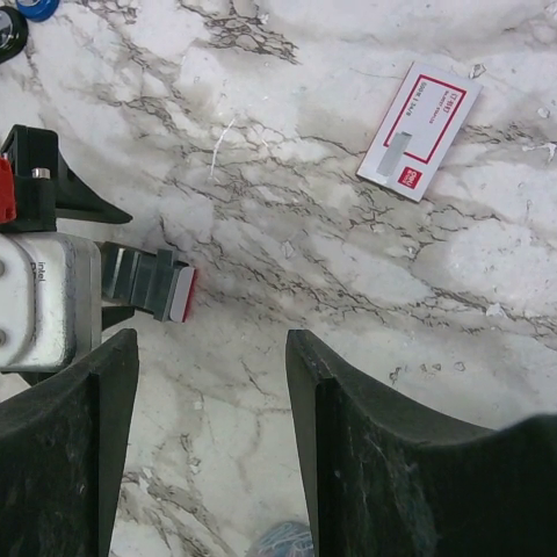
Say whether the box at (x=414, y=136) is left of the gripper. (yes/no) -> no
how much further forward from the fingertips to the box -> Still 0.140 metres.
